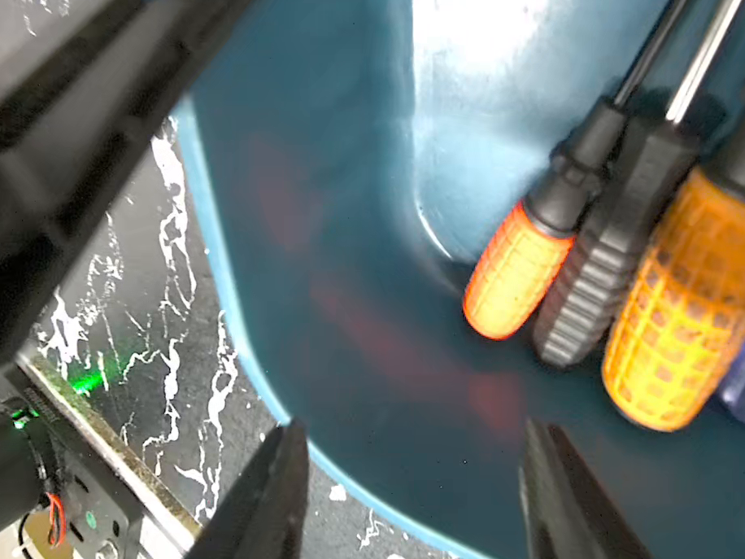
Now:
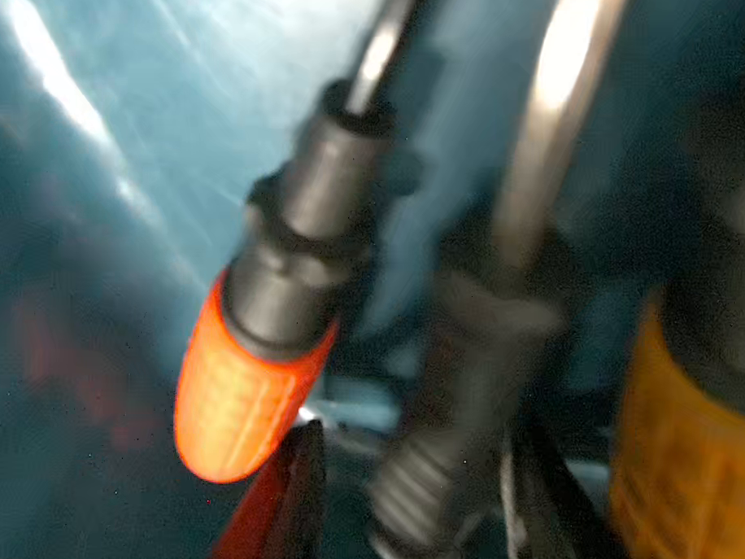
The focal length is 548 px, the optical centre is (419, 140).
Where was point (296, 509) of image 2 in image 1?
on the gripper
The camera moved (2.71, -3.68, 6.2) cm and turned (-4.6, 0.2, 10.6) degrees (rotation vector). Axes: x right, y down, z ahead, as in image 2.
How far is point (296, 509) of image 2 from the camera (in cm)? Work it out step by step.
Same point in image 1: it moves with the camera, so can't triangulate
Depth ≈ 7.7 cm
